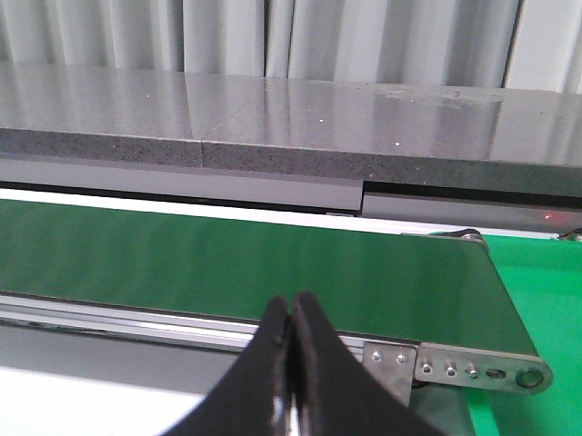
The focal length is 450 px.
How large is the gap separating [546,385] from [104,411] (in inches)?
11.57

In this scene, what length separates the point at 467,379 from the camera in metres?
0.284

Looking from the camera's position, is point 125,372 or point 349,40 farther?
point 349,40

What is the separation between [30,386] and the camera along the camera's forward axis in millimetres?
335

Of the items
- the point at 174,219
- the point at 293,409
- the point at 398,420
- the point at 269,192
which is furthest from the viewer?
the point at 269,192

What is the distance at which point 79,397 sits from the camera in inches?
12.90

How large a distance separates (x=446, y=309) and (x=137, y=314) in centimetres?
21.8

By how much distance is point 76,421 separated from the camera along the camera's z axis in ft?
1.016

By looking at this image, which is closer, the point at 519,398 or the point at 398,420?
the point at 398,420

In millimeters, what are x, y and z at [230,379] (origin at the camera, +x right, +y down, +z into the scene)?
(-10, 29, 76)

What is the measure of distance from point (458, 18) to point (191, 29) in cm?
67.4

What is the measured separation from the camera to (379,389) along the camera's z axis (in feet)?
0.238

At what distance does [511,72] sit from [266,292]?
3.387 ft

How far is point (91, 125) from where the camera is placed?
2.154ft

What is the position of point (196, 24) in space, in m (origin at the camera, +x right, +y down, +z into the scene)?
(-0.241, -0.482, 1.189)

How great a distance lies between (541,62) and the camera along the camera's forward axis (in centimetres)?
108.2

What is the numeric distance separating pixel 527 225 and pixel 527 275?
0.138m

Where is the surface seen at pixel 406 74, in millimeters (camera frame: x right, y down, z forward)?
(316, -353, 1198)

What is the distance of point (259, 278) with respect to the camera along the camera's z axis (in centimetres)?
35.1

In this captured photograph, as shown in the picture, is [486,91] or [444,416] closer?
[444,416]

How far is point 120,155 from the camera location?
62.6 centimetres

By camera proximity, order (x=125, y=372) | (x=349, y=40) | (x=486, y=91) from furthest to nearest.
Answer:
1. (x=349, y=40)
2. (x=486, y=91)
3. (x=125, y=372)

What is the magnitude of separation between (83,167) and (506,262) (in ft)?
1.872
